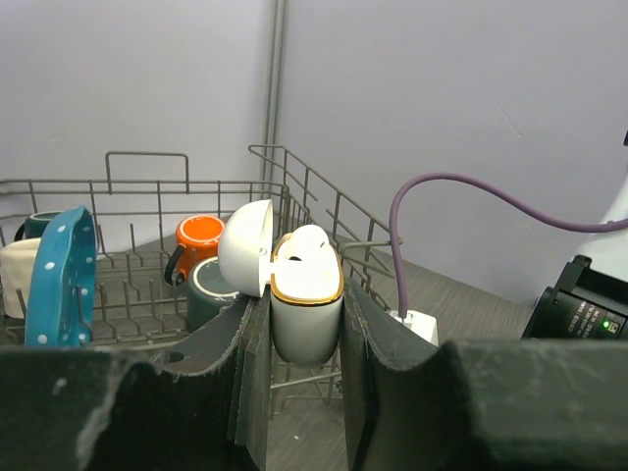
<question>Depth order question: does the surface at (330, 398) come after the charging case at (305, 324) going away from the camera?
Options: No | Yes</question>
<answer>Yes</answer>
<question>Please report the distance between the lens and the surface at (472, 149).
Options: 122.1cm | 76.1cm</question>
<answer>76.1cm</answer>
<question>Work out how far the surface at (342, 179) is from the camera's viewpoint.
Options: 52.7cm | 94.7cm</question>
<answer>94.7cm</answer>
<question>Given the surface at (468, 50) and the surface at (362, 162), return the one closer to the camera.
Options: the surface at (468, 50) | the surface at (362, 162)</question>
<answer>the surface at (468, 50)</answer>
<question>What's the camera depth reading for the surface at (360, 107)?
Options: 87.1cm | 170.7cm</question>
<answer>87.1cm</answer>
<question>what is distance of the surface at (442, 191) to the camera
Options: 18.0cm | 81.8cm | 38.4cm</question>
<answer>81.8cm</answer>
